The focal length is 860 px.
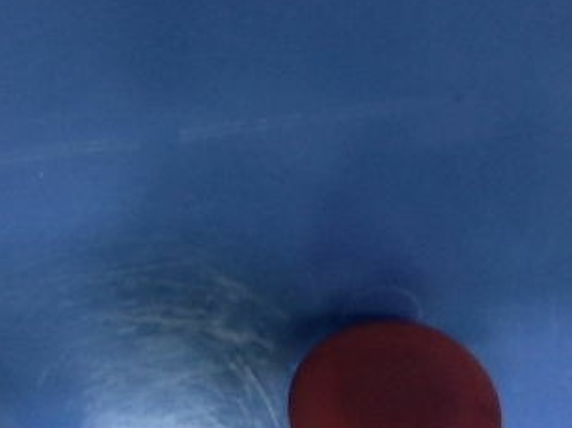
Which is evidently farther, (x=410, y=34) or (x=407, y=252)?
(x=407, y=252)

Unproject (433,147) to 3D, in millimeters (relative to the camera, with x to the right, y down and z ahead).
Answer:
(24, -11, 142)

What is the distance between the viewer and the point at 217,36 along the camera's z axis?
129 millimetres

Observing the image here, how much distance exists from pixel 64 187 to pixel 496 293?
3.20 inches

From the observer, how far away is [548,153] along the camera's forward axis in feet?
0.47

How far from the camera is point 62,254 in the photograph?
0.15 m

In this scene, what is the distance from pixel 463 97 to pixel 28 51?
0.07 meters

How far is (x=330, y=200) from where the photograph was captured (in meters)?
0.15

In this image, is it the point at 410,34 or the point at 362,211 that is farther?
the point at 362,211

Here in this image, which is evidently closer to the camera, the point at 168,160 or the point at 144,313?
the point at 168,160

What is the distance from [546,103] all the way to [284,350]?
0.07 m

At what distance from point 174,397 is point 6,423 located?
0.04m

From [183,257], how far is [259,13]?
0.05 m

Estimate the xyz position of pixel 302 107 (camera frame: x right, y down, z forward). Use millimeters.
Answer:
(3, -17, 137)

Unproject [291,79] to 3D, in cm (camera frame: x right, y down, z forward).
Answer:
(0.1, -2.1, 13.4)

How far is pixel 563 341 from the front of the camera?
17.1cm

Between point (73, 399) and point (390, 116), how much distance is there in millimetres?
91

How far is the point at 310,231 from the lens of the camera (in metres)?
0.15

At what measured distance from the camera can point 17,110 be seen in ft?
0.45

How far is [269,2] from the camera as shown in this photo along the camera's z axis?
126 mm

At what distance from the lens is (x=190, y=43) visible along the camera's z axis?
5.11 inches
